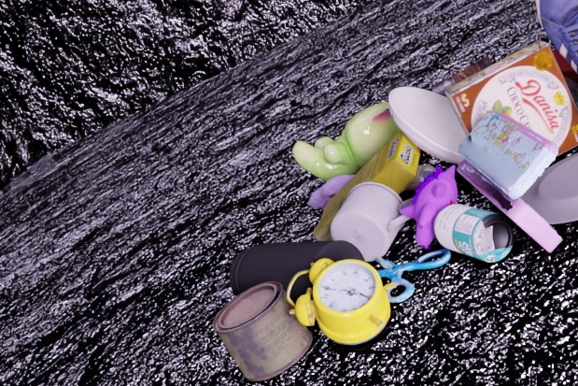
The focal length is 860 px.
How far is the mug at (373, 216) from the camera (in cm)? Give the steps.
Opposite edges: (391, 188), (354, 245)
True size: about 8.8 cm
Apparent size = sqrt((391 - 354)^2 + (245 - 188)^2) = 68 px
Depth = focal length * true size / apparent size = 860 * 8.8 / 68 = 111.3 cm
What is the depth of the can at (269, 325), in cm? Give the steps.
Opposite edges: (239, 293), (288, 369)
True size: about 10.3 cm
Apparent size = sqrt((288 - 239)^2 + (369 - 293)^2) = 90 px
Depth = focal length * true size / apparent size = 860 * 10.3 / 90 = 98.4 cm
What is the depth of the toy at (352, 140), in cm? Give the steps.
Opposite edges: (302, 168), (396, 124)
True size: about 17.0 cm
Apparent size = sqrt((396 - 302)^2 + (168 - 124)^2) = 104 px
Depth = focal length * true size / apparent size = 860 * 17.0 / 104 = 140.6 cm
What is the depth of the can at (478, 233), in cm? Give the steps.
Opposite edges: (434, 220), (512, 244)
True size: about 9.4 cm
Apparent size = sqrt((512 - 434)^2 + (244 - 220)^2) = 82 px
Depth = focal length * true size / apparent size = 860 * 9.4 / 82 = 98.6 cm
